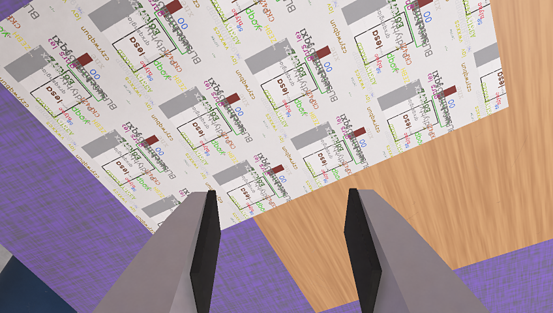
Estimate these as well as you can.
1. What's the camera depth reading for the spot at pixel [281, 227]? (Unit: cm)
32.9 centimetres
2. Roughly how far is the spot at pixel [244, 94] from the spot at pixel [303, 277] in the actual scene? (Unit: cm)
19.9 centimetres
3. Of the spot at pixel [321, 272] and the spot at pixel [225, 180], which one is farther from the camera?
the spot at pixel [321, 272]
